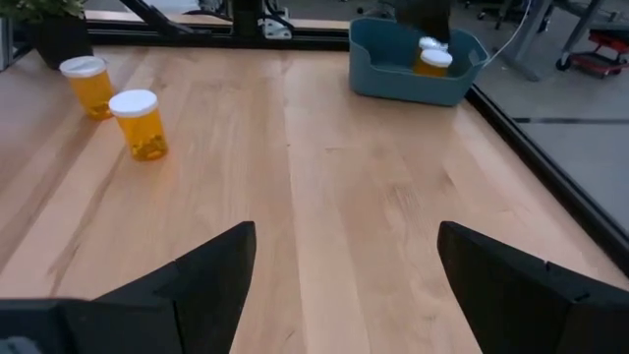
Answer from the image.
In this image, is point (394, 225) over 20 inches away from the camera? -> No
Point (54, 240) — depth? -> 10.7 inches
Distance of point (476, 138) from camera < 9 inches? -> No
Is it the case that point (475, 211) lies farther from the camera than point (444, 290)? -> Yes
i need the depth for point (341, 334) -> 9.2 inches
